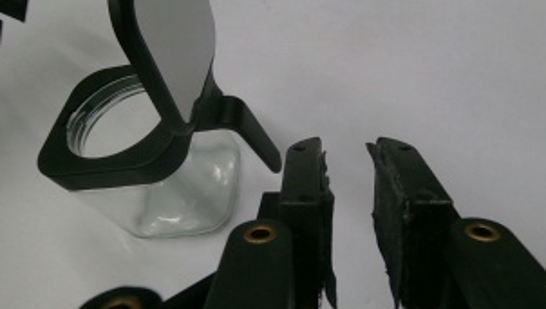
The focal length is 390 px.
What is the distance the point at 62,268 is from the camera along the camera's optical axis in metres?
0.27

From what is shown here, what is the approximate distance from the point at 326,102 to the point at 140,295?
0.771 feet

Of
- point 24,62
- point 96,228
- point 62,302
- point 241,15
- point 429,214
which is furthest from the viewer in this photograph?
point 24,62

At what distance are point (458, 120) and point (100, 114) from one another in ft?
0.71

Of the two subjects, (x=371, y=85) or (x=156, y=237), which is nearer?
(x=156, y=237)

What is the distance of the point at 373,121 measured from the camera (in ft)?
0.86

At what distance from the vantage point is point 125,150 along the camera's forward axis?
19.0 cm

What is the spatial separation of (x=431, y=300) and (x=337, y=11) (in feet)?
1.00

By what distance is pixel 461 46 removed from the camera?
0.28 m

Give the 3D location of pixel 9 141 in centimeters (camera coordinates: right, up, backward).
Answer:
(-22.1, 1.1, -35.8)

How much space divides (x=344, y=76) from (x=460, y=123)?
0.302ft

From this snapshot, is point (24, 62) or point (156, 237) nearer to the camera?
point (156, 237)

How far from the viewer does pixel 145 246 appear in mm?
257

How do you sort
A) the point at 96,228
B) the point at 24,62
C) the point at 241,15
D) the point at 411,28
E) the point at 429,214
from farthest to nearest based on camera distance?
the point at 24,62 > the point at 241,15 > the point at 411,28 > the point at 96,228 > the point at 429,214

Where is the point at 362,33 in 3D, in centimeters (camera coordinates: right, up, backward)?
(7.4, 9.9, -31.3)

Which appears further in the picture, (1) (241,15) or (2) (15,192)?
(1) (241,15)

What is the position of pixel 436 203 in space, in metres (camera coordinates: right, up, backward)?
(0.030, -0.009, -0.070)

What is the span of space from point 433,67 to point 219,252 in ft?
0.63

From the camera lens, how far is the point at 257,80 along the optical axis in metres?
0.32

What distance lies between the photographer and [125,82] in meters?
0.23

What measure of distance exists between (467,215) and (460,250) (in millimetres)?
164

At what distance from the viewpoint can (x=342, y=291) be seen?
20.6cm

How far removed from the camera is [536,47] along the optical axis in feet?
0.84
